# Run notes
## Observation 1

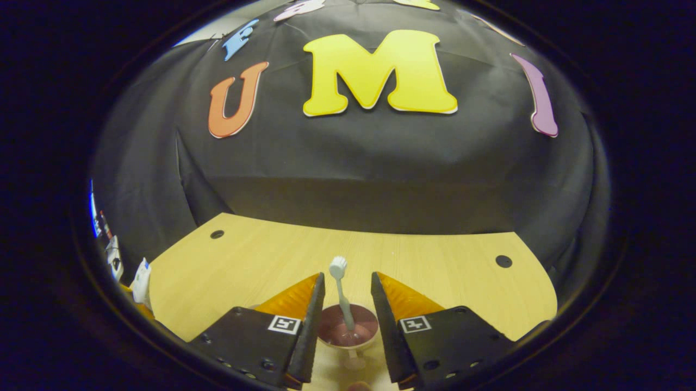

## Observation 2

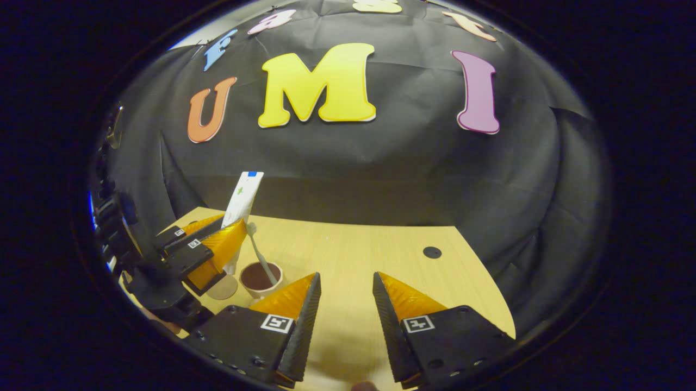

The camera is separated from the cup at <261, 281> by 264 millimetres.
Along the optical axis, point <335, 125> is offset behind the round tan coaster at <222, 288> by 141 millimetres.
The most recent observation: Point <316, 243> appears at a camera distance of 459 millimetres.
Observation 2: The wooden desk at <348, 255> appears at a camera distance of 418 millimetres.
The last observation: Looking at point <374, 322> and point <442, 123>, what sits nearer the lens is point <374, 322>.
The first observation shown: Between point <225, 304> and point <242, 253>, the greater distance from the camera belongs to point <242, 253>.
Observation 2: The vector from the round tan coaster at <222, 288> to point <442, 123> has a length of 686 millimetres.
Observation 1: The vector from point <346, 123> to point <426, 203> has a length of 277 millimetres.
